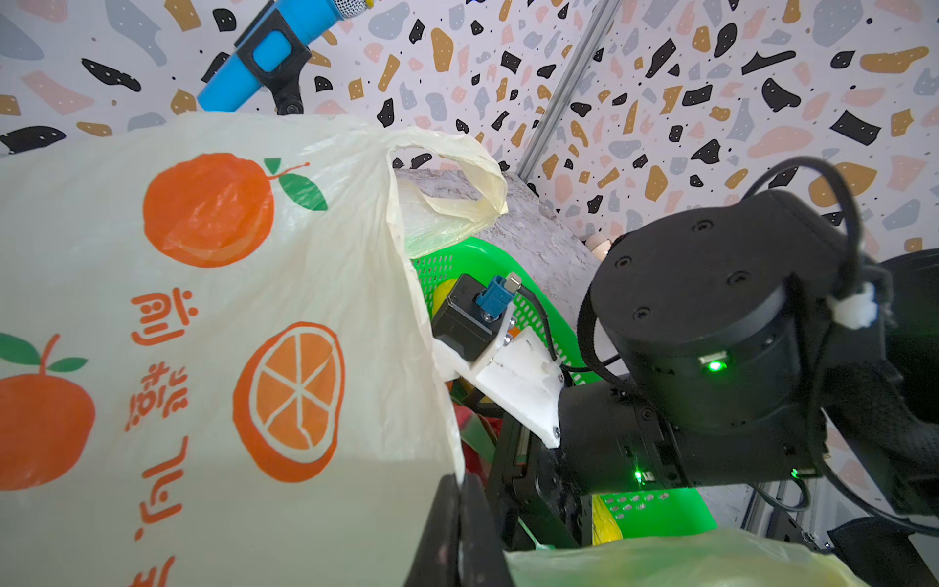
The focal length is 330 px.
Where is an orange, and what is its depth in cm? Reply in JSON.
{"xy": [210, 198], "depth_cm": 16.9}
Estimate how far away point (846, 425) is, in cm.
11.6
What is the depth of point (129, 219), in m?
0.168
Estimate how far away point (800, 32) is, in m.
0.486
